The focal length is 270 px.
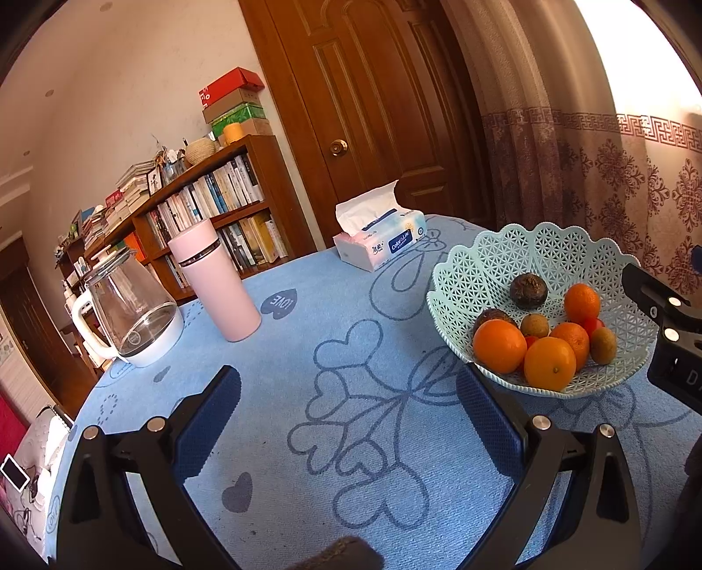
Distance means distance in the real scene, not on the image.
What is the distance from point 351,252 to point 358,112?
0.85m

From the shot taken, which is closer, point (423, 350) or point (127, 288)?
point (423, 350)

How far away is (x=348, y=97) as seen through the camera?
90.7 centimetres

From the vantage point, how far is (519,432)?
0.06 metres

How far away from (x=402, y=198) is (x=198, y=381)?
1.04 m

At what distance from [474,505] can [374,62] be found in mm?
1268

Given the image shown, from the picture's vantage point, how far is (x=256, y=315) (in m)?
0.36

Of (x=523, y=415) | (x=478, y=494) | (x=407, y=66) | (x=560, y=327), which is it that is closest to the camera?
(x=523, y=415)

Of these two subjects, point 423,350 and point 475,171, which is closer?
point 423,350

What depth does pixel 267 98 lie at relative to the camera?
3.071 ft

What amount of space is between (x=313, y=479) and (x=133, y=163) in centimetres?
176.4

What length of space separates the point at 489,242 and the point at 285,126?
1.07 metres

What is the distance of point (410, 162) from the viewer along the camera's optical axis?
101.8cm

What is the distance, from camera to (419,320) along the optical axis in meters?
0.27

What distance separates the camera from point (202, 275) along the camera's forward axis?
0.975 feet

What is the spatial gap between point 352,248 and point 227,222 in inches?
33.09

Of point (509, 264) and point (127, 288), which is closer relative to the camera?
point (509, 264)

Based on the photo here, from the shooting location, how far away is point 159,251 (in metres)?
1.17

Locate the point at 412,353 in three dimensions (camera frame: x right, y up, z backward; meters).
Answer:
(0.058, -0.059, -0.237)

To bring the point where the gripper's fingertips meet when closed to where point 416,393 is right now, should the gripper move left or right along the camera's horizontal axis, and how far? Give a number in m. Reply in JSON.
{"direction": "right", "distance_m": 0.054}

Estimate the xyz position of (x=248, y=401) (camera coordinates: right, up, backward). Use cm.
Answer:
(-10.0, -11.3, -24.2)

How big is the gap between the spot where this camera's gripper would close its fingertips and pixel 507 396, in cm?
7.7

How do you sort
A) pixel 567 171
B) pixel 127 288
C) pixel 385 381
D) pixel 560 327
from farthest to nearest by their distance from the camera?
pixel 567 171, pixel 127 288, pixel 385 381, pixel 560 327

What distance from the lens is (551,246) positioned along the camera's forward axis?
23.6 cm

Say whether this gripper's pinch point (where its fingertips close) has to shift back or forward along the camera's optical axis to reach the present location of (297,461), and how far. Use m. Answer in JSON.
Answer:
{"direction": "forward", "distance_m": 0.044}

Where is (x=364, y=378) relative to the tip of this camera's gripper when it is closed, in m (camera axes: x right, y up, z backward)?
(0.015, -0.045, -0.100)

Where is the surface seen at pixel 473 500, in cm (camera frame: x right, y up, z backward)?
(7.5, -12.7, -11.2)
